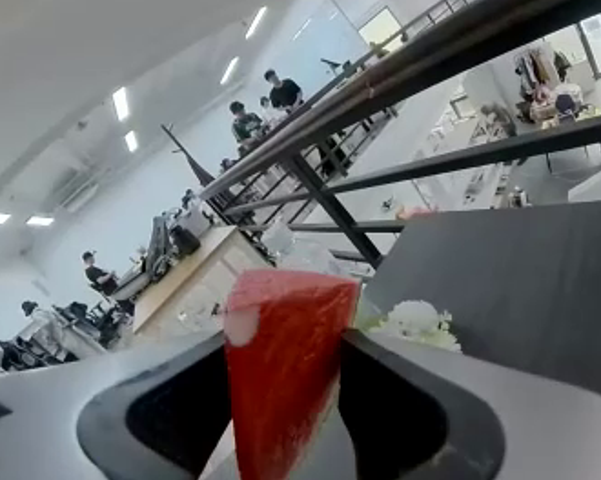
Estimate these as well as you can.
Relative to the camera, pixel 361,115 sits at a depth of 20 inches.
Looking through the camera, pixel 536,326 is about 10 inches away.
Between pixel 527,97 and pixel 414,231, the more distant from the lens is pixel 527,97.
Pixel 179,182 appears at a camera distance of 258 inches.
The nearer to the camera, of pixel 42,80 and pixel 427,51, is pixel 427,51.
